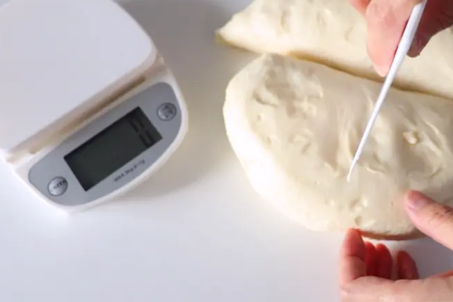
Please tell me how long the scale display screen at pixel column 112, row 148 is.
I'd say 2.5 inches.
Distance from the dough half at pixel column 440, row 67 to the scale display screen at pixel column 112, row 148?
Approximately 9.1 inches.
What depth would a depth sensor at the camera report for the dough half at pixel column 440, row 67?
It's roughly 21.5 inches from the lens.
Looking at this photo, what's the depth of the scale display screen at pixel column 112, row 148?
Its depth is about 21.7 inches.
